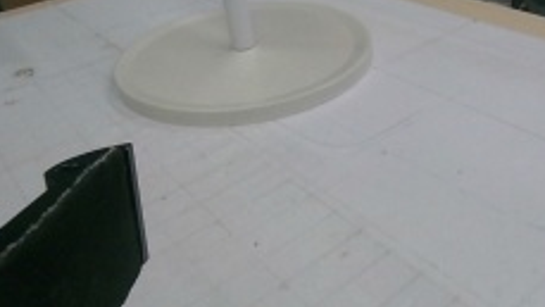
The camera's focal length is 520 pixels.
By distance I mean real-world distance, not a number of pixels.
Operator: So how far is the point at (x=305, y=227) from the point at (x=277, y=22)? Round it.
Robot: They're about 26cm apart.
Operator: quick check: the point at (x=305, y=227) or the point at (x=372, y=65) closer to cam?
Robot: Pretty sure it's the point at (x=305, y=227).
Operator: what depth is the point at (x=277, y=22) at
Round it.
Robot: Close to 46cm.
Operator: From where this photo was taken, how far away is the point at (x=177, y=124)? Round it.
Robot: It's 36cm away.
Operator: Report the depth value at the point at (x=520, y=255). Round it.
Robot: Maybe 22cm.
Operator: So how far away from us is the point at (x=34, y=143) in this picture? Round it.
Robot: The point at (x=34, y=143) sits about 36cm away.
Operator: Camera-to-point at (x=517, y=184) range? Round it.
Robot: Close to 26cm.
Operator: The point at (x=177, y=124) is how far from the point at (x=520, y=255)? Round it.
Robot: Roughly 23cm in a straight line.
